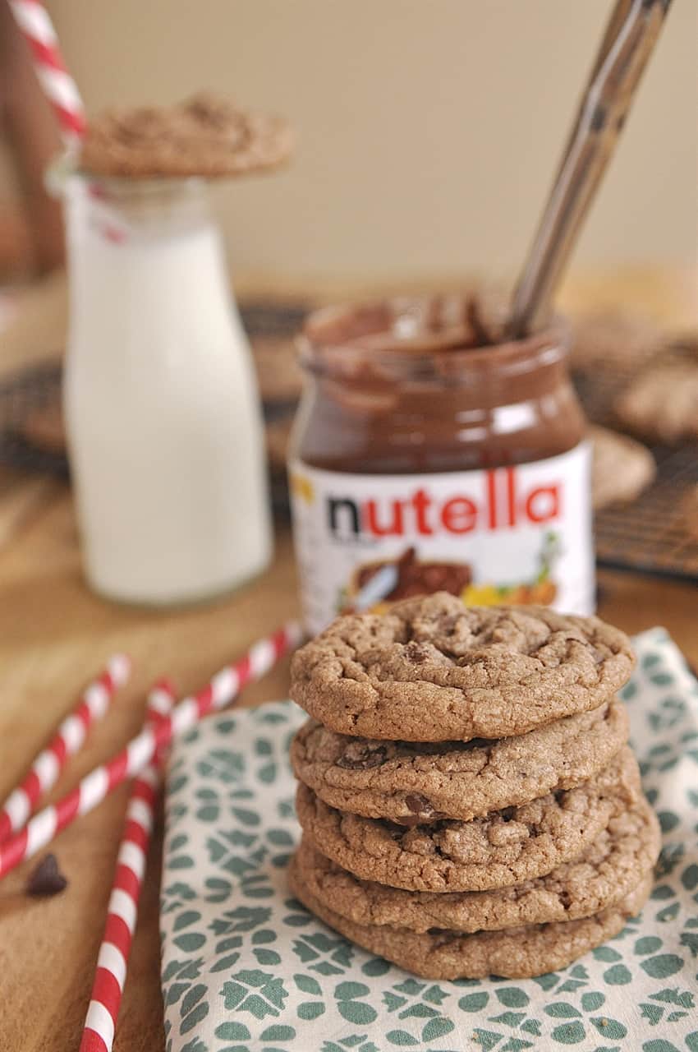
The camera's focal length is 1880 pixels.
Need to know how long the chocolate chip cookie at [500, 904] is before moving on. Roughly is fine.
70 millimetres.
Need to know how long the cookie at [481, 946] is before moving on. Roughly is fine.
67 millimetres.
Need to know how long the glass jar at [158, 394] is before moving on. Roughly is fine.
129 millimetres.
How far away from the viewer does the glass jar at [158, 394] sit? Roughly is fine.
Maybe 569 millimetres.
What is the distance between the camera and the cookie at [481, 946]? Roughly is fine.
388 millimetres, roughly.
